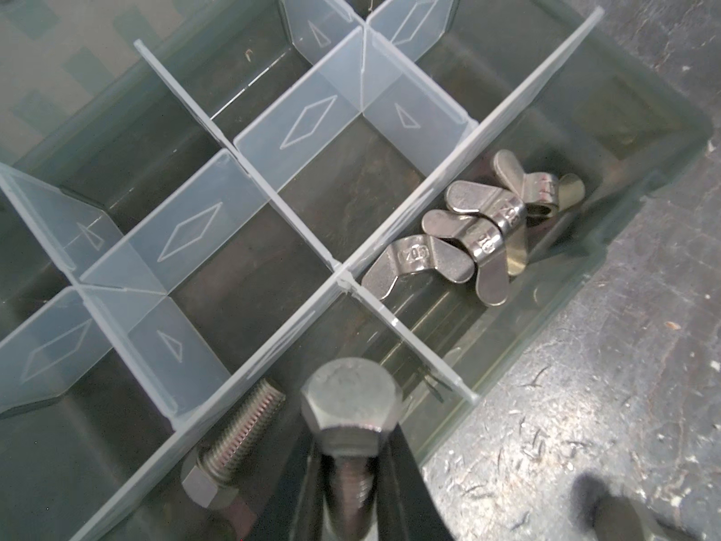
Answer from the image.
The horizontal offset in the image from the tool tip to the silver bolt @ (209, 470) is 0.059 meters left.
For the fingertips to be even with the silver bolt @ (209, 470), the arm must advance 0.017 meters.
